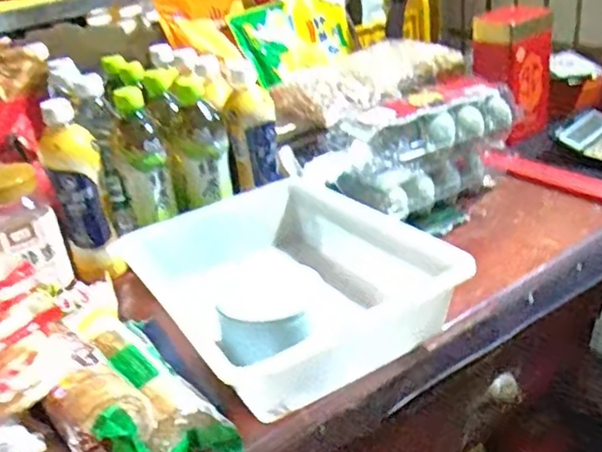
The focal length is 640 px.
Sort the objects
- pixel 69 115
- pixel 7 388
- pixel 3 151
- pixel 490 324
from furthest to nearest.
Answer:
pixel 3 151, pixel 69 115, pixel 490 324, pixel 7 388

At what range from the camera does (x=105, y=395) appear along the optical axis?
45.6 centimetres

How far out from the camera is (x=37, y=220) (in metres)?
0.706

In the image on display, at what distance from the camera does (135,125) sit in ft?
2.457

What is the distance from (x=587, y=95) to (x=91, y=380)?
0.961 m

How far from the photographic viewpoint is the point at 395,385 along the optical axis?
595mm

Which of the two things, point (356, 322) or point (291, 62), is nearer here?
point (356, 322)

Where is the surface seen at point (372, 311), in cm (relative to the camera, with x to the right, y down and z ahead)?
(6.0, 7.2, 53.8)

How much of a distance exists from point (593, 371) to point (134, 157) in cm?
84.2

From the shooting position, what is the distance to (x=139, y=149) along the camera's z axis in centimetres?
74.7

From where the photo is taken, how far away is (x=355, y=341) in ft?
1.753

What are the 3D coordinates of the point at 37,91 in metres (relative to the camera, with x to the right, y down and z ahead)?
(-0.377, -0.192, 0.915)

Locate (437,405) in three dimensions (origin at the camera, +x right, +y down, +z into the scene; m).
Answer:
(0.148, 0.195, 0.693)

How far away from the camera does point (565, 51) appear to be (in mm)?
1263

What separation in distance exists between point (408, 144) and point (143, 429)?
0.495m

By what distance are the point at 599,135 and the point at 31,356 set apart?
0.838 metres

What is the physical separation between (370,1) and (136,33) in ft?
1.782

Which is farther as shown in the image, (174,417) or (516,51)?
(516,51)

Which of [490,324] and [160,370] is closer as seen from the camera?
[160,370]

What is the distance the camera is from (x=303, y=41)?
107.5 cm

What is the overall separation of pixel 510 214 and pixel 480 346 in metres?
0.246

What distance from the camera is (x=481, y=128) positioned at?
84.9 centimetres

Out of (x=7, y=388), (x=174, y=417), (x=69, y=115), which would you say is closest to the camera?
(x=7, y=388)
